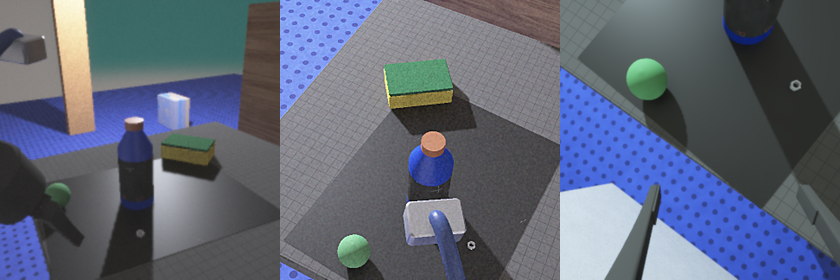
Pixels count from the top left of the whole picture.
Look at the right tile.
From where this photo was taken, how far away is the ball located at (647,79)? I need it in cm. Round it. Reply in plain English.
From the viewpoint of this photo, the ball located at (647,79) is 23 centimetres away.
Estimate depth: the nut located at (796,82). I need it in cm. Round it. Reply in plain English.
The camera sees the nut located at (796,82) at a depth of 25 centimetres.
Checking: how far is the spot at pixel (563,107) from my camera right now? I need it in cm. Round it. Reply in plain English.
The z-distance from the camera to the spot at pixel (563,107) is 113 centimetres.
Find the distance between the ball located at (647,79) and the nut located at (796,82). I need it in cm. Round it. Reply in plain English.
distance from the ball located at (647,79) to the nut located at (796,82) is roughly 16 centimetres
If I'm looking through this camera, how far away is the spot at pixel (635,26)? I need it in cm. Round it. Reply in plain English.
Relative to the camera, the spot at pixel (635,26) sits at a depth of 28 centimetres.
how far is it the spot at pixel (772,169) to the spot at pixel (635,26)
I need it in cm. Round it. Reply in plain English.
The distance from the spot at pixel (772,169) to the spot at pixel (635,26) is 23 centimetres.
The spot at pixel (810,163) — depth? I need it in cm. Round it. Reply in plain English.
The distance from the camera to the spot at pixel (810,163) is 25 centimetres.
